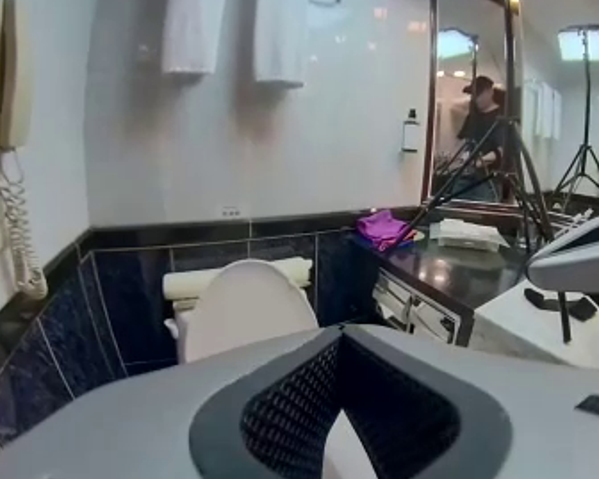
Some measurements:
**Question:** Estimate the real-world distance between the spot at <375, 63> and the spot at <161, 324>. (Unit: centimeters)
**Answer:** 112.4

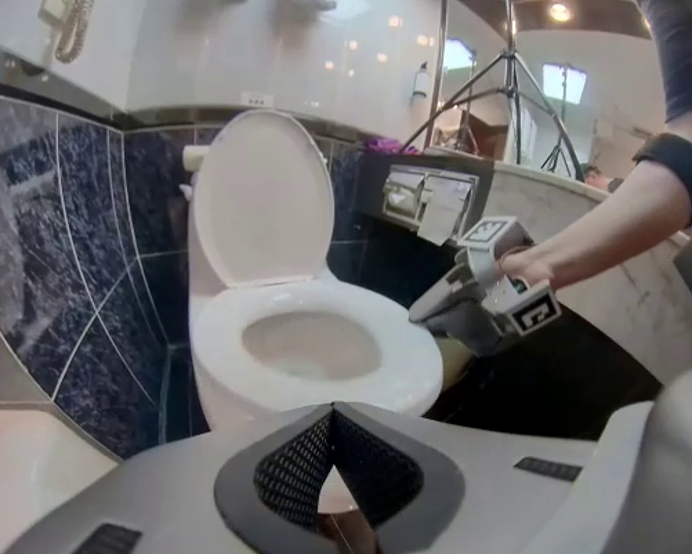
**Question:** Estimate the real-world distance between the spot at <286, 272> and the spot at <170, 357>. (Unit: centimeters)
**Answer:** 66.7

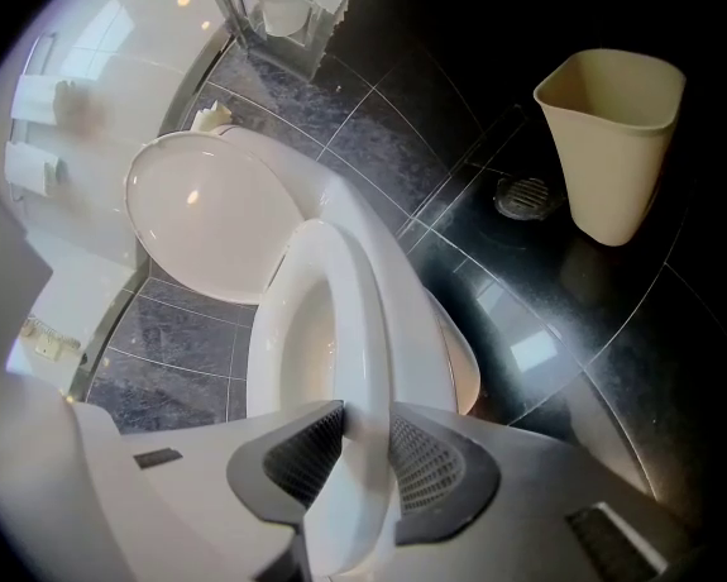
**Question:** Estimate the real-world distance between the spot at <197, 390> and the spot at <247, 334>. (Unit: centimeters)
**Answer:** 28.7

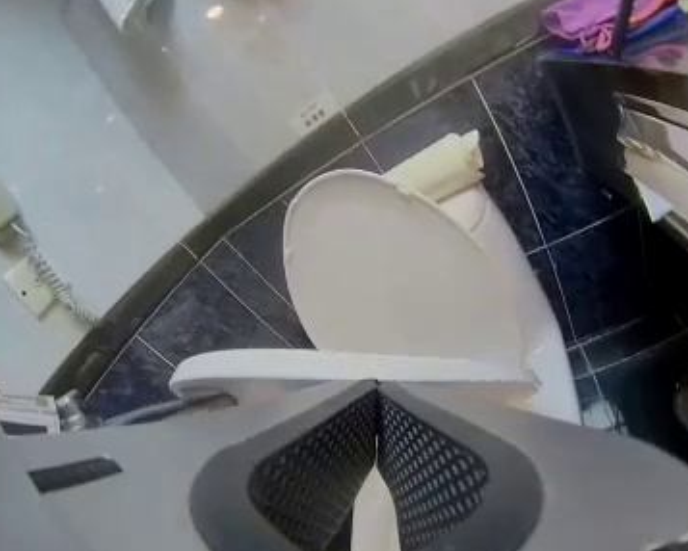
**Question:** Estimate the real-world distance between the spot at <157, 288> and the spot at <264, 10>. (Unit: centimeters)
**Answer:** 57.2

